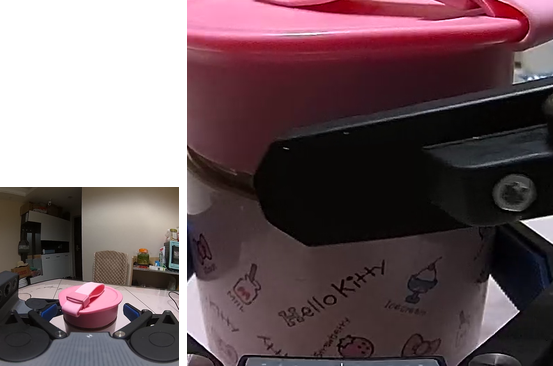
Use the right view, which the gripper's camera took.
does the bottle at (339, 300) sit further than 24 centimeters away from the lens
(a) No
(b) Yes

a

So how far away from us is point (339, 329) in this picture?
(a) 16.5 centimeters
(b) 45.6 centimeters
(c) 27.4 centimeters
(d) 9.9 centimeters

d

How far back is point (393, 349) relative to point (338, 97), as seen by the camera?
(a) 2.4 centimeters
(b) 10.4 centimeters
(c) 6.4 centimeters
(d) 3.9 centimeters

a

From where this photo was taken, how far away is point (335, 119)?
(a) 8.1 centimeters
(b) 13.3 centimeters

a

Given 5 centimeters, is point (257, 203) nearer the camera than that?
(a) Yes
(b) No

b

